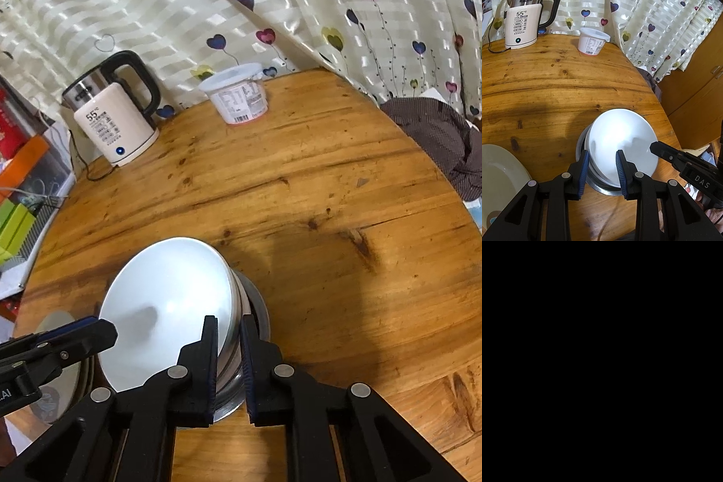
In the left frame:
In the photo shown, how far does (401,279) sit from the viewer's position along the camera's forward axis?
16.8 cm

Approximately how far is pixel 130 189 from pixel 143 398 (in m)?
0.424

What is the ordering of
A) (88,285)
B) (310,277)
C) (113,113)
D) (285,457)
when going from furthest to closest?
1. (113,113)
2. (88,285)
3. (310,277)
4. (285,457)

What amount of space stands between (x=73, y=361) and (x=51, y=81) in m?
0.744

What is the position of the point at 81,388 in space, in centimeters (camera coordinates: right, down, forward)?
(-16.1, 14.8, 18.2)

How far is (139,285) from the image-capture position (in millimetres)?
172

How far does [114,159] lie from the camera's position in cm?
50.2

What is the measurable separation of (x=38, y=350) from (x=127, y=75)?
57.1cm

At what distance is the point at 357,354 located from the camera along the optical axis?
151 millimetres

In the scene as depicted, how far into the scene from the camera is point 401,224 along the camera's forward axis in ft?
0.640

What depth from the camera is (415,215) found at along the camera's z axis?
194 millimetres

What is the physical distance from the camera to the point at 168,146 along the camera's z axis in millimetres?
468

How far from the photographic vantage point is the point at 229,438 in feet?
0.468

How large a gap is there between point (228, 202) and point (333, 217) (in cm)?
12.4

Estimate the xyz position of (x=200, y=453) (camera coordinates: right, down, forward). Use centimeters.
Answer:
(-2.9, 16.5, 13.9)

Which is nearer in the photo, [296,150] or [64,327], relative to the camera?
[64,327]

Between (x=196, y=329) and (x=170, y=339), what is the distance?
0.069 ft

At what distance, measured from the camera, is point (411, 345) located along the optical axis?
0.452ft

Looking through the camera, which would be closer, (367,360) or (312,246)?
(367,360)

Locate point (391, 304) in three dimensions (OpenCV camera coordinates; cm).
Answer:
(11.6, 4.6, 16.2)

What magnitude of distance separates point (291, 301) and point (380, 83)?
0.669 meters

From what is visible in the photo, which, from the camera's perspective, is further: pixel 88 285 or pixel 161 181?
pixel 161 181

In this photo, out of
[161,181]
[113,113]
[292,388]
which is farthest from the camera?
[113,113]
